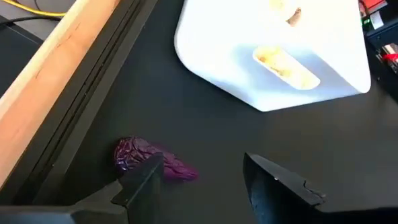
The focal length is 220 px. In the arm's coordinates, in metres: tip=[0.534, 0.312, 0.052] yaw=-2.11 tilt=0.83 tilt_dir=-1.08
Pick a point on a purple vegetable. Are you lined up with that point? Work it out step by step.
Purple vegetable: pixel (138, 151)
Where the gripper would land if lowered vertically: (171, 169)
Error right in the image ≈ -0.023 m
Error up in the image ≈ 0.009 m
Image right, in the arm's axes = (cos(yaw), sin(yaw)) = (cos(-2.11), sin(-2.11)) = (-0.513, -0.858)
Image up, in the arm's axes = (-sin(yaw), cos(yaw)) = (0.858, -0.513)
Move = error right · image right + error up · image up = -0.023 · (-0.513, -0.858) + 0.009 · (0.858, -0.513) = (0.020, 0.015) m
New position = tip + move = (0.534, 0.312) + (0.020, 0.015) = (0.554, 0.327) m
Length of the move = √(0.020² + 0.015²) = 0.025 m
Lined up (within 0.02 m)? 0.025 ≥ 0.02, so no
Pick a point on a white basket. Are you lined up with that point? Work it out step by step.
White basket: pixel (237, 67)
Where the gripper would land if lowered vertically: (171, 169)
Error right in the image ≈ 0.043 m
Error up in the image ≈ 0.077 m
Image right, in the arm's axes = (cos(yaw), sin(yaw)) = (cos(-2.11), sin(-2.11)) = (-0.513, -0.858)
Image up, in the arm's axes = (-sin(yaw), cos(yaw)) = (0.858, -0.513)
Move = error right · image right + error up · image up = 0.043 · (-0.513, -0.858) + 0.077 · (0.858, -0.513) = (0.044, -0.076) m
New position = tip + move = (0.534, 0.312) + (0.044, -0.076) = (0.578, 0.236) m
Length of the move = √(0.044² + (-0.076)²) = 0.088 m
Lined up (within 0.02 m)? 0.088 ≥ 0.02, so no
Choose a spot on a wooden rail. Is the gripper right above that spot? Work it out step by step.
Wooden rail: pixel (35, 87)
Where the gripper would land if lowered vertically: (171, 169)
Error right in the image ≈ -0.080 m
Error up in the image ≈ 0.034 m
Image right, in the arm's axes = (cos(yaw), sin(yaw)) = (cos(-2.11), sin(-2.11)) = (-0.513, -0.858)
Image up, in the arm's axes = (-sin(yaw), cos(yaw)) = (0.858, -0.513)
Move = error right · image right + error up · image up = -0.080 · (-0.513, -0.858) + 0.034 · (0.858, -0.513) = (0.070, 0.051) m
New position = tip + move = (0.534, 0.312) + (0.070, 0.051) = (0.604, 0.363) m
Length of the move = √(0.070² + 0.051²) = 0.087 m
Lined up (within 0.02 m)? 0.087 ≥ 0.02, so no
